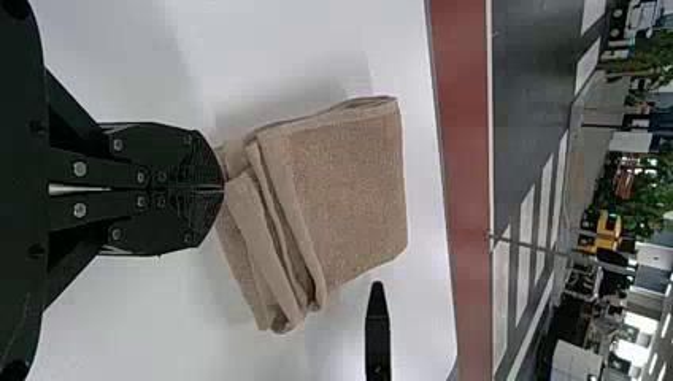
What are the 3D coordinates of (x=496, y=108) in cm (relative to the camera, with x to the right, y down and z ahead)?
(137.5, -69.4, 295.4)

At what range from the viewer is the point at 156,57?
224 mm

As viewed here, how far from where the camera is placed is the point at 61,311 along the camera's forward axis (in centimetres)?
20.6

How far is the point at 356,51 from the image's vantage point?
365 millimetres

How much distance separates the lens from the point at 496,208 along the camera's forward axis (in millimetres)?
3431

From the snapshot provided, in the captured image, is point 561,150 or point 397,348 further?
point 561,150

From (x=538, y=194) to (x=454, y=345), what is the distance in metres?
4.63

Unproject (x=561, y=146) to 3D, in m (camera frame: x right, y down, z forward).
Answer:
(3.417, -0.643, 5.193)

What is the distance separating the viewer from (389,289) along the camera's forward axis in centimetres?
50.7

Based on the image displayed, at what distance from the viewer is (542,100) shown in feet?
13.34

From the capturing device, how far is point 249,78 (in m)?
0.28

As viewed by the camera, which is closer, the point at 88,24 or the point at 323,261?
the point at 88,24

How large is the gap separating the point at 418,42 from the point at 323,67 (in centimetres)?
17.8

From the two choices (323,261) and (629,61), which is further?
(629,61)

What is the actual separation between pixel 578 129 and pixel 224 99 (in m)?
7.03

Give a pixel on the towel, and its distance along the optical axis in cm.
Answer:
[345, 191], 32.1 cm

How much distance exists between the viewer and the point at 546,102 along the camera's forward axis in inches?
167.14

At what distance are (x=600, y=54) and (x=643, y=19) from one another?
105.2cm
